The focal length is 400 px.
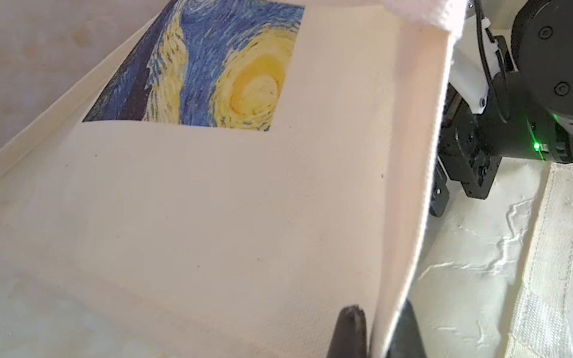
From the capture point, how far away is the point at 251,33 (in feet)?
0.583

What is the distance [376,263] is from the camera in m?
0.102

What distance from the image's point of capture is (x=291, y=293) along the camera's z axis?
12.9 cm

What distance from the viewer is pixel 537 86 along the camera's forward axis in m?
0.169

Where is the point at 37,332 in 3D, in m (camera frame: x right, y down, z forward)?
(-0.163, 0.092, 0.333)

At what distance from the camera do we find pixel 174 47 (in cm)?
22.6

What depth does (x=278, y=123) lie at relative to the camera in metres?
0.153

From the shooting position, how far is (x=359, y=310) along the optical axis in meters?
0.093

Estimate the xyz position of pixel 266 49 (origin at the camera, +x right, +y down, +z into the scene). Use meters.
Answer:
(-0.008, -0.052, 0.168)

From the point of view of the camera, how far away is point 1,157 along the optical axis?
1.148 ft

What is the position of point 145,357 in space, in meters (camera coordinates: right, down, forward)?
(-0.096, 0.116, 0.340)

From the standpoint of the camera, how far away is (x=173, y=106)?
0.213 metres
